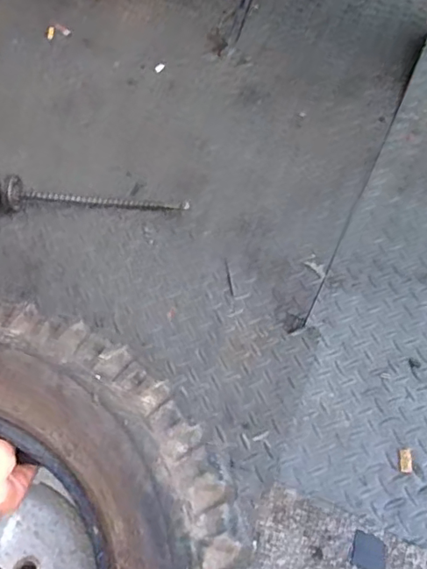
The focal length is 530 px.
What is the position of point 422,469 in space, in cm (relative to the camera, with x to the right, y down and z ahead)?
(23.6, 20.9, 57.2)

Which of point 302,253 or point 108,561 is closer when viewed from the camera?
point 108,561

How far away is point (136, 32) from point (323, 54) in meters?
0.372

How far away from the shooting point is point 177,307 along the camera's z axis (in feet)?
2.441

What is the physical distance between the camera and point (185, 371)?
682mm

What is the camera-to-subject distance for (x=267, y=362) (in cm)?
68.1

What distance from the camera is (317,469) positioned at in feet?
1.935

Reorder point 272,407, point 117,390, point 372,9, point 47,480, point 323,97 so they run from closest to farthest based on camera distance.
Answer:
point 117,390 → point 47,480 → point 272,407 → point 323,97 → point 372,9

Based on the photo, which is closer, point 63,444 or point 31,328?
point 63,444

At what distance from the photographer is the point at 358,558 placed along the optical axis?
530 millimetres

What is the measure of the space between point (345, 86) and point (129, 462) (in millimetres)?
796

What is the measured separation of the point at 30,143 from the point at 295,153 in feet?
1.473

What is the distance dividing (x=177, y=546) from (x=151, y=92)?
83.0cm

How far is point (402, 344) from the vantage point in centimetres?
66.9

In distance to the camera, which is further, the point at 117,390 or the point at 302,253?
the point at 302,253

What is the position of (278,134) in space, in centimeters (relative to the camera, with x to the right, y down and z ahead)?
(11.5, -26.2, 93.3)

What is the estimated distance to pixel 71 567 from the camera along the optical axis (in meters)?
0.487

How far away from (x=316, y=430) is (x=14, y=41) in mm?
940

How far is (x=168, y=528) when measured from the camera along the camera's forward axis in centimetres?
40.0

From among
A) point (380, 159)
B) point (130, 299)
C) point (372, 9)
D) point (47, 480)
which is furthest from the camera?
point (372, 9)

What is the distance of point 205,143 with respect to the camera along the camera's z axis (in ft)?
3.054

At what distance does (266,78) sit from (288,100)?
66 millimetres

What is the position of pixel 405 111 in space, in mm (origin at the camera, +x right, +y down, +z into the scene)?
(329, -295, 894)
